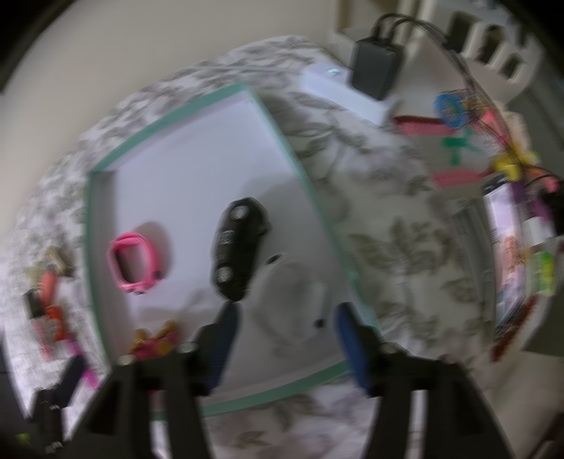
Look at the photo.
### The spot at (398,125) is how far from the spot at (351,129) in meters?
0.070 metres

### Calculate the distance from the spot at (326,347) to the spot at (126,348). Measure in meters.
0.193 metres

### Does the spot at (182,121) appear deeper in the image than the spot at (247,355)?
yes

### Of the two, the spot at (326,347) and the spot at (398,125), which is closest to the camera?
the spot at (326,347)

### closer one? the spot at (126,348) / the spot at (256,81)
the spot at (126,348)

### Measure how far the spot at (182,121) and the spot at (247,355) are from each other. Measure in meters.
0.255 metres

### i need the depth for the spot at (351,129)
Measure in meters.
0.199 metres

